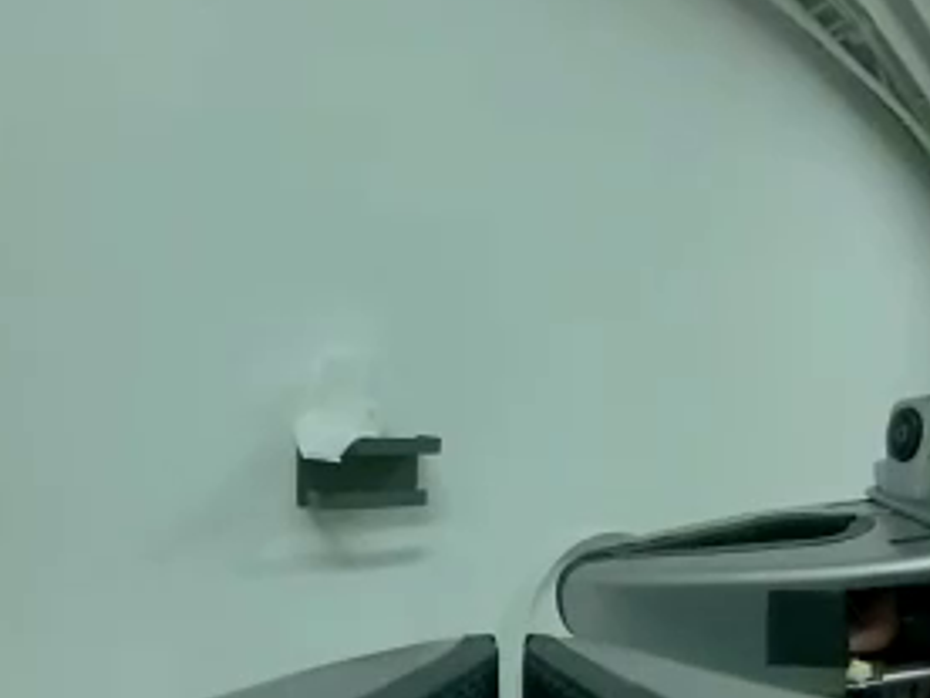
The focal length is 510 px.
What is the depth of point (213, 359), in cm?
61.2
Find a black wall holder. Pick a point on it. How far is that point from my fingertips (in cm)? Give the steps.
Where the fingertips would meet: pixel (536, 613), depth ≈ 11.0 cm
Black wall holder: pixel (379, 470), depth ≈ 70.7 cm
Forward = object depth - fingertip depth = 70.7 - 11.0 = 59.7 cm
Right of the fingertips ≈ -18.2 cm
Down from the fingertips ≈ 7.7 cm
Total distance = √(forward² + right² + down²) = √(59.7² + (-18.2)² + 7.7²) = 62.9 cm
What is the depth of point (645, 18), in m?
1.148
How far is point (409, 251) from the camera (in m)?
0.770
